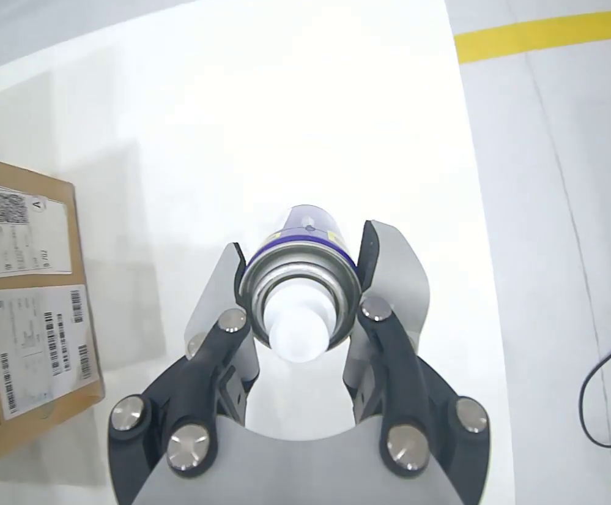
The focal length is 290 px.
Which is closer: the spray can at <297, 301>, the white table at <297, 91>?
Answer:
The closer one is the spray can.
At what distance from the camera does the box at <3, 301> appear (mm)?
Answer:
231 mm or so.
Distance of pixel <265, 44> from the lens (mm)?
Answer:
Somewhere near 286 mm.
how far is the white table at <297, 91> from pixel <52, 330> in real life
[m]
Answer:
Best guess: 0.315 m.
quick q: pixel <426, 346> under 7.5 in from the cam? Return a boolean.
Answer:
false
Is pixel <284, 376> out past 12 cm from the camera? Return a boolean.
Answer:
true
